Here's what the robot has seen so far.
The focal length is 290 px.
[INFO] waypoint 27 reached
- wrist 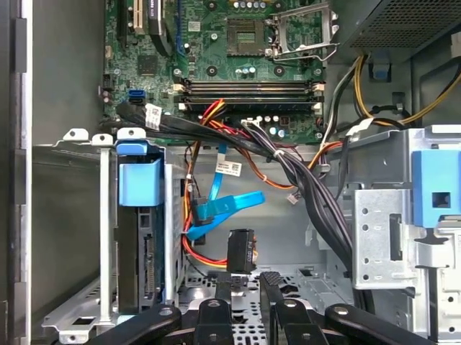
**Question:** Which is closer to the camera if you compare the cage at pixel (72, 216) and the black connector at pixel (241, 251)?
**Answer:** black connector

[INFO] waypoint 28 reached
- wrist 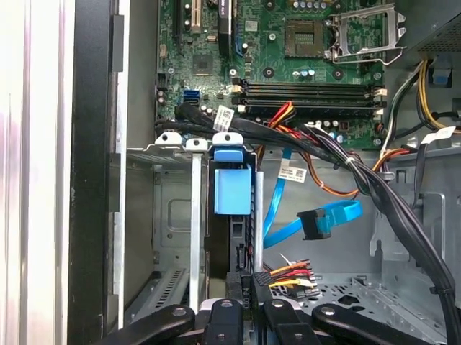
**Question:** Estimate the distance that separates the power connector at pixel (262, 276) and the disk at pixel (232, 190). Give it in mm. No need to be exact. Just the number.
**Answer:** 50

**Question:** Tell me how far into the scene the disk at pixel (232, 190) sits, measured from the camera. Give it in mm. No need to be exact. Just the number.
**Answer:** 165

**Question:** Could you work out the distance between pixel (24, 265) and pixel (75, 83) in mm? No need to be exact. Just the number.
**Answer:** 275

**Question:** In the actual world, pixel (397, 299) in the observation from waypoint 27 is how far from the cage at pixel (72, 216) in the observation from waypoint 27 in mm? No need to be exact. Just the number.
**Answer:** 262

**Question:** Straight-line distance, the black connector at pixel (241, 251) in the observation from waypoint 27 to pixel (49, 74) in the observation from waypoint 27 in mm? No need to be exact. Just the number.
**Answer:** 198

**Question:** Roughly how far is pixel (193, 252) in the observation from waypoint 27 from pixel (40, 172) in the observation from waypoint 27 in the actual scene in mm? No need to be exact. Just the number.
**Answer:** 132

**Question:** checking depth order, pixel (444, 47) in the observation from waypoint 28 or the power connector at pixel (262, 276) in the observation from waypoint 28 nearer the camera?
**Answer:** power connector at pixel (262, 276) in the observation from waypoint 28

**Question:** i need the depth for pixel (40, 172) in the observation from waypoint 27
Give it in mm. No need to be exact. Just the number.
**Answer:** 212

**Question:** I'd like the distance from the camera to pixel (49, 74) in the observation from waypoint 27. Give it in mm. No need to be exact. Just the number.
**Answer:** 219

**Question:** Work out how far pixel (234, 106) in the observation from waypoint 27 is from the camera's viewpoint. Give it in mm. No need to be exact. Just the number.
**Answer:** 294

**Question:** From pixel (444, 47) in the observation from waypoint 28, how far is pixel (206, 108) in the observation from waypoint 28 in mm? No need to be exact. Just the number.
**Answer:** 238

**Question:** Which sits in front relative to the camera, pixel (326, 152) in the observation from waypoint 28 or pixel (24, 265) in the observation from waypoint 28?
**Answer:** pixel (326, 152) in the observation from waypoint 28

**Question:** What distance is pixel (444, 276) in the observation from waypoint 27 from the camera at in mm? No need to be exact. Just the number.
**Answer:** 171

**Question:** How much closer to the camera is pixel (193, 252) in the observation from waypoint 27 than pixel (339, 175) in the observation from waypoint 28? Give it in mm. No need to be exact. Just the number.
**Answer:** 84

